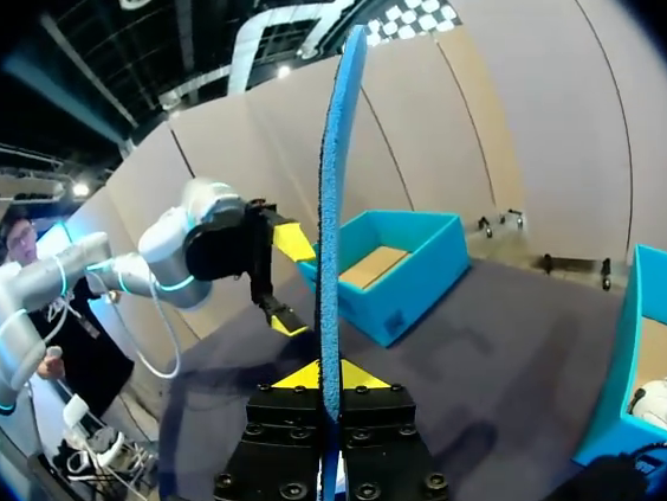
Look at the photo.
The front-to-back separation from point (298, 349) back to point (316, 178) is 4.2 feet.
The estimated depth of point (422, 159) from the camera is 6.2 feet.
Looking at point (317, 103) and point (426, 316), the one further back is point (317, 103).
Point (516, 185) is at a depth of 5.7 feet.
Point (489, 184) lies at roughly 6.4 feet from the camera.
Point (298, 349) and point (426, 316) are 1.0 feet apart.
